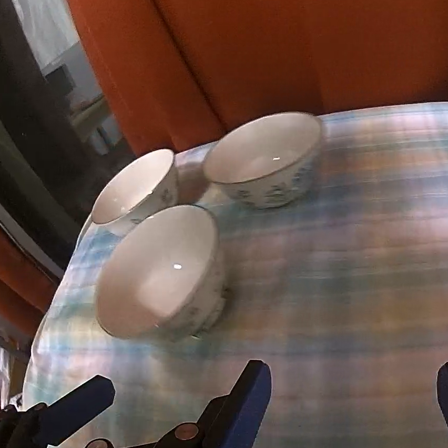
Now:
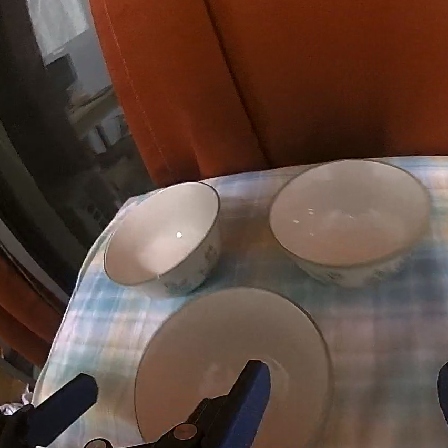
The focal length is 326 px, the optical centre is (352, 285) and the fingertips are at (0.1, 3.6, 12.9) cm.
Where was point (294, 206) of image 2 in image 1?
[226, 154]
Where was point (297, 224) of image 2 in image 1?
[228, 167]
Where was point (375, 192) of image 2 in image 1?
[289, 136]
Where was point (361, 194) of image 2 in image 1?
[280, 140]
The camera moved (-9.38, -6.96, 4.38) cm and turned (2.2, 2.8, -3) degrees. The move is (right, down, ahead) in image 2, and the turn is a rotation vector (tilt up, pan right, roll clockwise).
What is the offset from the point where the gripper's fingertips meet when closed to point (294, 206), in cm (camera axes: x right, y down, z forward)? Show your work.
Same point in image 1: (226, 154)
Lens distortion: too large to triangulate
Estimated depth ≈ 26.4 cm
Right of the camera ≈ -4.9 cm
Down from the camera ≈ -6.6 cm
Offset = (right, down, depth) - fingertips = (-4.9, -6.6, 26.4) - (0.1, 3.6, 12.9) = (-5.0, -10.2, 13.5) cm
Would closing now pinch that exact spot? no
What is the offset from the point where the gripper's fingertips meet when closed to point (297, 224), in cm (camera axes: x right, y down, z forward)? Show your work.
Same point in image 1: (228, 167)
Lens distortion: too large to triangulate
Estimated depth ≈ 26.7 cm
Right of the camera = (x - centre x) · depth / focal length = (297 - 352) · 26.7 / 326 = -4.5 cm
Down from the camera = (y - centre y) · depth / focal length = (224 - 285) · 26.7 / 326 = -5.0 cm
Offset = (right, down, depth) - fingertips = (-4.5, -5.0, 26.7) - (0.1, 3.6, 12.9) = (-4.6, -8.6, 13.8) cm
Would closing now pinch that exact spot? no
